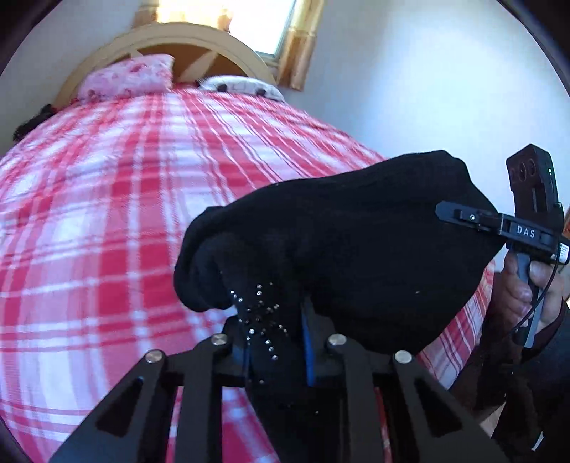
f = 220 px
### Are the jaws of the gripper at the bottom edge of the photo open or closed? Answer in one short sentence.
The gripper's jaws are open.

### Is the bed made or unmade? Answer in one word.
Made

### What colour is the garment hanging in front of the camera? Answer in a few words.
Black.

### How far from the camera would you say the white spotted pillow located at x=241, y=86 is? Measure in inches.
It's 41.2 in away.

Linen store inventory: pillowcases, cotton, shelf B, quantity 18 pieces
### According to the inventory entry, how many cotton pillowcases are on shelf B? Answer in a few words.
18 pieces

